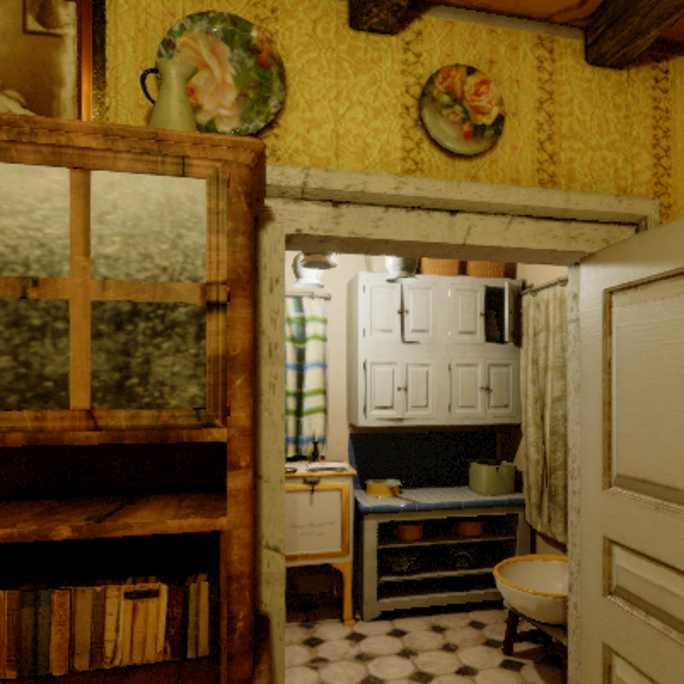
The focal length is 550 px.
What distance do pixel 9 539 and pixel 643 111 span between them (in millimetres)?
2345

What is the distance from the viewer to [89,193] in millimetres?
1251

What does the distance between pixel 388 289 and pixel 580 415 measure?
7.43 ft

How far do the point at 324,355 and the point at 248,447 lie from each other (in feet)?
10.1

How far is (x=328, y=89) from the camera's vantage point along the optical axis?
6.00ft

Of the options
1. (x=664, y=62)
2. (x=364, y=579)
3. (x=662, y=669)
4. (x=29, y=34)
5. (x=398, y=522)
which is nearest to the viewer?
(x=662, y=669)

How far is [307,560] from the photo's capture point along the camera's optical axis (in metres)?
3.63

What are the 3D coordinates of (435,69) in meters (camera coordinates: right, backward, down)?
(0.32, -1.89, -0.90)

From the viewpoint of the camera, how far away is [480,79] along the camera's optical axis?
1.87 m

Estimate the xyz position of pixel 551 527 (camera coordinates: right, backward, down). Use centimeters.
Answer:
(138, -338, 123)

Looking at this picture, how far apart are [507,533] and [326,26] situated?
3524 mm

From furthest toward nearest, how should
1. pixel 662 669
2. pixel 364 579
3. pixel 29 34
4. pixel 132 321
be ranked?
pixel 364 579, pixel 29 34, pixel 662 669, pixel 132 321

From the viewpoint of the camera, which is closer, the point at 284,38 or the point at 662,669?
the point at 662,669

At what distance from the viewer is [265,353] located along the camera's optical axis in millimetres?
1695

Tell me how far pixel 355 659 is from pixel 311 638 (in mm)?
406

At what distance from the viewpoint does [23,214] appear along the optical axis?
4.04 feet

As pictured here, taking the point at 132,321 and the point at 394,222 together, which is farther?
the point at 394,222

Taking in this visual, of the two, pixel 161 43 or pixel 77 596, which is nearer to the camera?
pixel 77 596

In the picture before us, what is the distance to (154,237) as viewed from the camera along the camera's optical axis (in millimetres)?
1265

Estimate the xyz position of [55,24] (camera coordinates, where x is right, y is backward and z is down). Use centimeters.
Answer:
(-80, -172, -89)

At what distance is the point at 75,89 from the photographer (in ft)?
5.61

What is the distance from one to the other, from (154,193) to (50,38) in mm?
804

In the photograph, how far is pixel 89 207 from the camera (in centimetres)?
125
